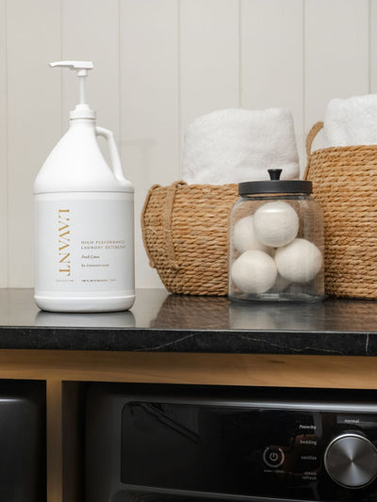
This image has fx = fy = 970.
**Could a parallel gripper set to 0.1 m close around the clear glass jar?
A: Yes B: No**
B

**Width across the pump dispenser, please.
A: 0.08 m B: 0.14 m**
B

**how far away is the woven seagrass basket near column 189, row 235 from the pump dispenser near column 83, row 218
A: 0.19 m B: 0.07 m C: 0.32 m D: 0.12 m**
C

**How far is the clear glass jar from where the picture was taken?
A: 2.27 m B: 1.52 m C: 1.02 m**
B

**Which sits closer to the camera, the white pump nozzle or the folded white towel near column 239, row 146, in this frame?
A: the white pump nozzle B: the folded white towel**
A

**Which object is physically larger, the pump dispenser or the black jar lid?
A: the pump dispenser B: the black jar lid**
A

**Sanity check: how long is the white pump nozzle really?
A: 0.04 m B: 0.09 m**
B

